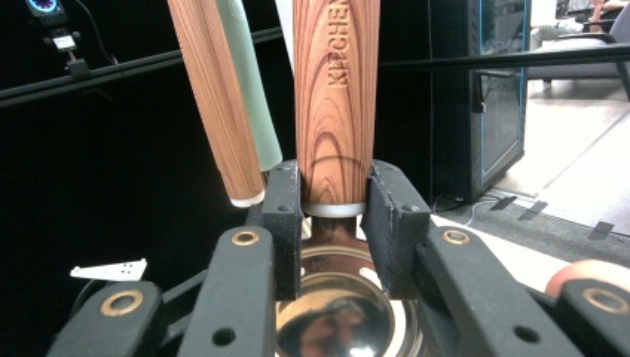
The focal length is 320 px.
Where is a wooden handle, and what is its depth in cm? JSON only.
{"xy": [335, 24], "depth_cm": 8.7}
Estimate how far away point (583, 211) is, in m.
1.430
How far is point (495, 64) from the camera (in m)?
0.999
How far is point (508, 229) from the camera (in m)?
1.449
